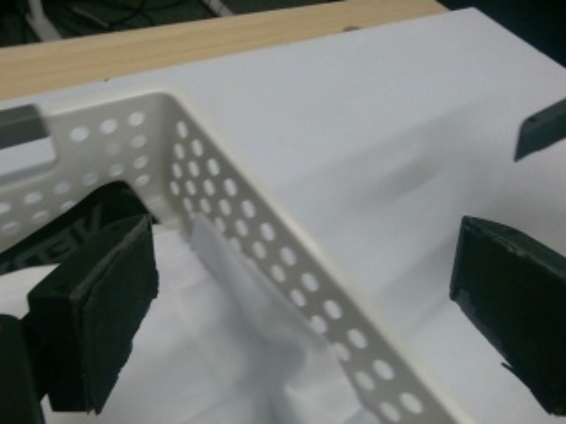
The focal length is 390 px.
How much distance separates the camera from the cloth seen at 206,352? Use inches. Somewhere near 7.8 inches.
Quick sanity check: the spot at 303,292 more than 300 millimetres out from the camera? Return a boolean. False
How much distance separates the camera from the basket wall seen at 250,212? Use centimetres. The camera is 18.2 centimetres from the basket wall seen at 250,212.
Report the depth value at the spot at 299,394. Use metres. Close to 0.169 metres.
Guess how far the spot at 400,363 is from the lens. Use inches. It's about 5.7 inches away.
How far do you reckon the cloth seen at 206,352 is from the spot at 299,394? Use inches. About 2.2 inches.
